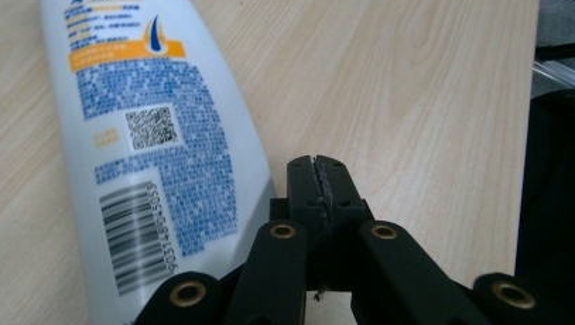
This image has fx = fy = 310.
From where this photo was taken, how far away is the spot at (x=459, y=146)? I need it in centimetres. 15.3 centimetres.
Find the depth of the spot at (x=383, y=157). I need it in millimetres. 142 millimetres.
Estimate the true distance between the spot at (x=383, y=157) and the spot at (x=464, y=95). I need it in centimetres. 6.7 centimetres.
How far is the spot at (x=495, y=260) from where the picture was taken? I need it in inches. 5.2 inches.
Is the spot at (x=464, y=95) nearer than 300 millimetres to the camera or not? Yes.
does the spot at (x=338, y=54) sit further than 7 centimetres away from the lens Yes.
